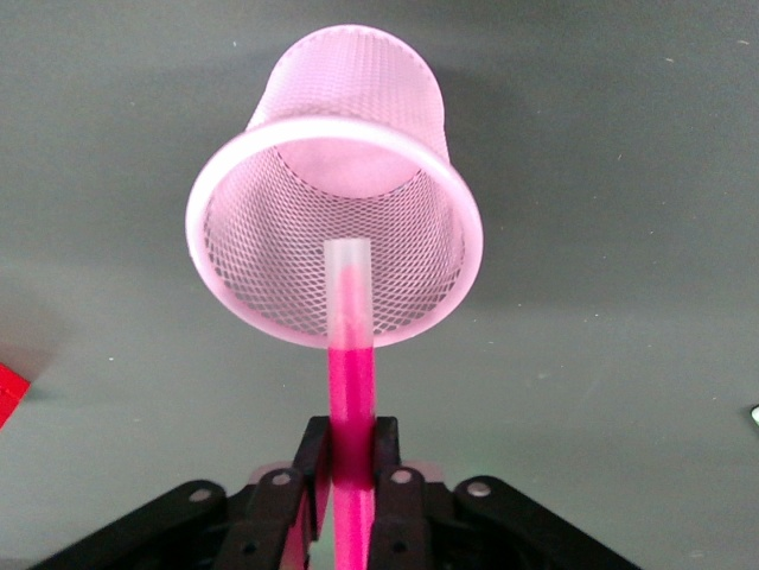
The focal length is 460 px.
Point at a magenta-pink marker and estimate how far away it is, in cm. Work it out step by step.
Pixel: (354, 368)
Edges: (330, 405), (375, 403)
Size in the image = √((375 - 330)² + (405 - 403)²) = 45 px
True size ≈ 1.5 cm
Distance from the camera = focal length · true size / size in the image = 460 · 1.5 / 45 = 15.3 cm
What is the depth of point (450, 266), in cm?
16.0
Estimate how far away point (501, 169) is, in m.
0.228
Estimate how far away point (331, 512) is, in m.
0.462
